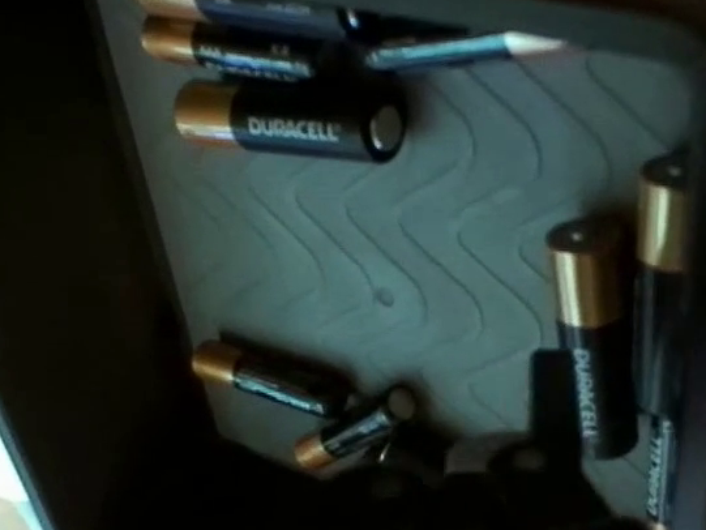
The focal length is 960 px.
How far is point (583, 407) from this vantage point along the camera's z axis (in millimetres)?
177

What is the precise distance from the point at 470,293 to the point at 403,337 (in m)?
0.03

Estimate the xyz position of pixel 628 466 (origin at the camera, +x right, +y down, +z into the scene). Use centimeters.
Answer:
(5.6, 4.2, 19.0)

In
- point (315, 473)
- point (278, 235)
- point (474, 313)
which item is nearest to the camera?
point (474, 313)

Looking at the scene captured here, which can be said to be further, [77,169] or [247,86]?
[77,169]

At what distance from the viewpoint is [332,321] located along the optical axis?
0.742 ft

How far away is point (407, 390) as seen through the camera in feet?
0.73

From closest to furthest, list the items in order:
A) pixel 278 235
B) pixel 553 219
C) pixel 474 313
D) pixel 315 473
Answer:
pixel 553 219, pixel 474 313, pixel 278 235, pixel 315 473

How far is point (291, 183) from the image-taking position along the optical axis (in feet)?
0.69

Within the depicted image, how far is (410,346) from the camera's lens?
0.21 metres

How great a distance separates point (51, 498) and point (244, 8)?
14.0 cm

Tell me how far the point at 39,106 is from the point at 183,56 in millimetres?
41

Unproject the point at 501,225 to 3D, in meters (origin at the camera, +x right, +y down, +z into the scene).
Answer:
(0.029, -0.008, 0.182)

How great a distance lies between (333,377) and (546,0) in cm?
14.4

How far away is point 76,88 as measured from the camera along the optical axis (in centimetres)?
22.2

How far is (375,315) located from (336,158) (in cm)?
4.5

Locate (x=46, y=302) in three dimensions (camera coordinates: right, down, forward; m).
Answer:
(-0.068, 0.009, 0.236)

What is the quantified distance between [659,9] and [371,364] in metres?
0.14

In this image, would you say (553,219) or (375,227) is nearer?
(553,219)

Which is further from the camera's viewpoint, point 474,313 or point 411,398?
point 411,398

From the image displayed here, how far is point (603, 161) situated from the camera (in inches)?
6.38

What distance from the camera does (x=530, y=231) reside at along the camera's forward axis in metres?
0.18

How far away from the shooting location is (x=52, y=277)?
235 mm
